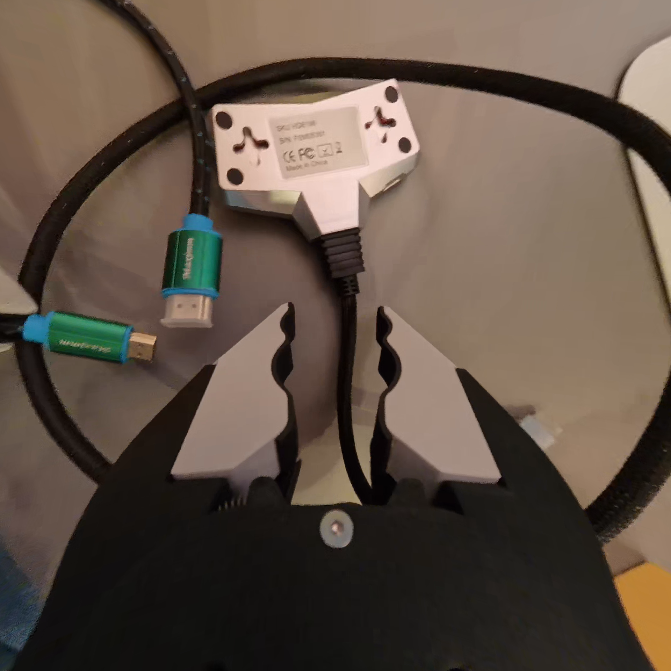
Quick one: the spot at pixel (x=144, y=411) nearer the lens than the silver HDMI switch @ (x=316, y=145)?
No.

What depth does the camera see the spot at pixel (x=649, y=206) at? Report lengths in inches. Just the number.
6.7

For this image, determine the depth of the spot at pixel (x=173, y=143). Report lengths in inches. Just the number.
5.5

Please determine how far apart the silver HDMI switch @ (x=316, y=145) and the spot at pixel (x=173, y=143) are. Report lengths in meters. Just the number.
0.073

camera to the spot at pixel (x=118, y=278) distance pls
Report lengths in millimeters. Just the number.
142

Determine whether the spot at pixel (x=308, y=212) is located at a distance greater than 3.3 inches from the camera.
Yes.

